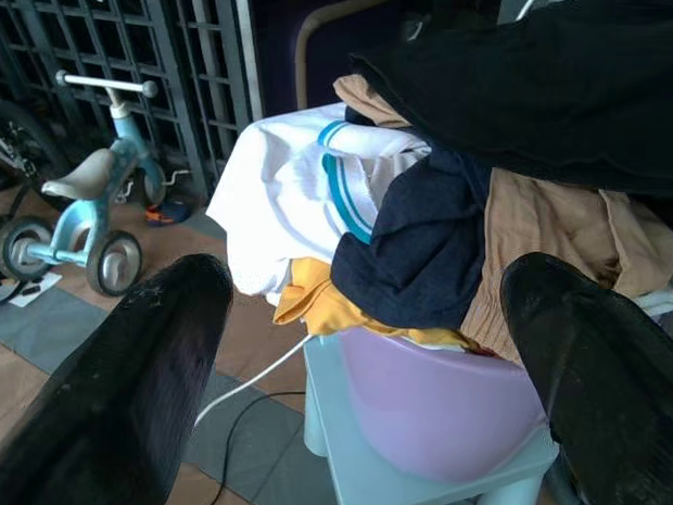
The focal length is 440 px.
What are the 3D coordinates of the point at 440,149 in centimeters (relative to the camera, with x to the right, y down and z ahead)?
(7.7, -7.7, 33.1)

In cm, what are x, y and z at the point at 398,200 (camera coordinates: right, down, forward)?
(4.2, -3.5, 29.8)

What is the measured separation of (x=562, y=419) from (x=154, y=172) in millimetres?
1400

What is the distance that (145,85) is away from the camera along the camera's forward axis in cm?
112.4

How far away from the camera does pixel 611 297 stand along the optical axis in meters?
0.075

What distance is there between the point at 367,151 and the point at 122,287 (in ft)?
3.147

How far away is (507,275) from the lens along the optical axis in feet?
0.339

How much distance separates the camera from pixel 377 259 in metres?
0.298

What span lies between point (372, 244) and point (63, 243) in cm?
112.3

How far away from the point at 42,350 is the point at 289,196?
96.3 cm

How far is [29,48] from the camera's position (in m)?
1.414

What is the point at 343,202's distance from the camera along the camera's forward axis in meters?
0.325

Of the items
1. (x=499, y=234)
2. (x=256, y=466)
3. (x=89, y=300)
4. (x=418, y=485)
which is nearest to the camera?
(x=499, y=234)

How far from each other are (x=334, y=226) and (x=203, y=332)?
0.834 feet

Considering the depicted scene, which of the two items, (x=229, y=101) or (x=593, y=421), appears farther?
(x=229, y=101)

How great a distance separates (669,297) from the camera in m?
0.309

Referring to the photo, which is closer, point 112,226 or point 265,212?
point 265,212

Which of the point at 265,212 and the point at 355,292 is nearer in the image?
the point at 355,292

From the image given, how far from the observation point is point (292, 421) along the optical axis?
92.1cm

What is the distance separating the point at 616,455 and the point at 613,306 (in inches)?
0.89

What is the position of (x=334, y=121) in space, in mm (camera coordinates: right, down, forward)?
(-1, -125, 426)

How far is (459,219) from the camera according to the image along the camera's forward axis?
0.969 feet

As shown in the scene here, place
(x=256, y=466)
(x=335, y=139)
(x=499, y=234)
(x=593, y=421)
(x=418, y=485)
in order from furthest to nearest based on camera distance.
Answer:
1. (x=256, y=466)
2. (x=418, y=485)
3. (x=335, y=139)
4. (x=499, y=234)
5. (x=593, y=421)
